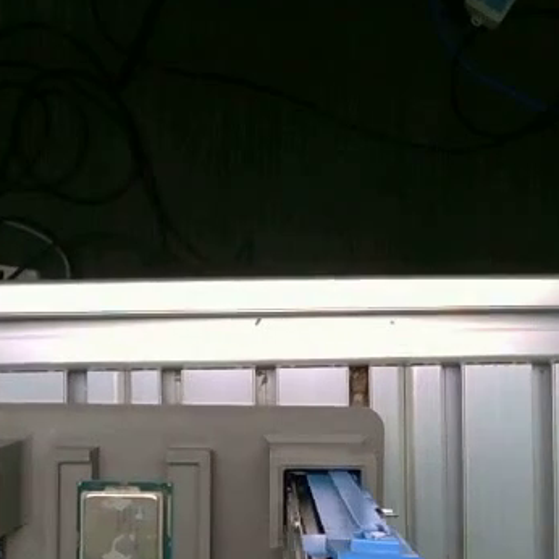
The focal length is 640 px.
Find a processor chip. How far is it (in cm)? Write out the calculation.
Position in the image: (123, 514)
Edges: (80, 528), (167, 530)
Size in pixels = √((167 - 80)² + (530 - 528)²) = 87 px
Real size ≈ 3.4 cm
Depth = focal length × real size / size in pixels = 640 × 3.4 / 87 = 25.0 cm
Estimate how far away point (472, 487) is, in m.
0.276
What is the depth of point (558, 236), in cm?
111.6
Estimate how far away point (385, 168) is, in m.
1.101
